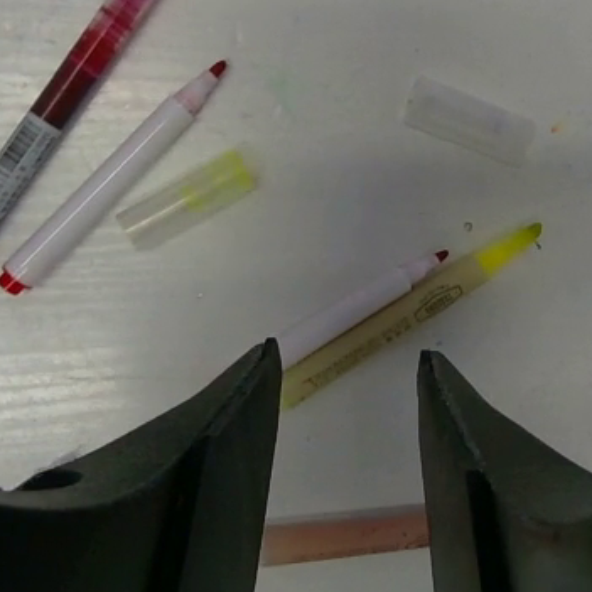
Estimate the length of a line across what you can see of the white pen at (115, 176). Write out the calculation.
Actual size ≈ 8.9 cm
Edges: (6, 289), (225, 64)
Apparent size = √((225 - 6)² + (289 - 64)²) = 314 px
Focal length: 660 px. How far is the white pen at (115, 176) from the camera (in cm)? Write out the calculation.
Distance from the camera = focal length · actual size / apparent size = 660 · 8.9 / 314 = 18.7 cm
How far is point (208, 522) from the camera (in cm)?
8.5
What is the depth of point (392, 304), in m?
0.216
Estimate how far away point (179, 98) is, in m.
0.188
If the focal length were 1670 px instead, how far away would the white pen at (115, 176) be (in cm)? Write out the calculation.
Distance from the camera = focal length · actual size / apparent size = 1670 · 8.9 / 314 = 47.3 cm
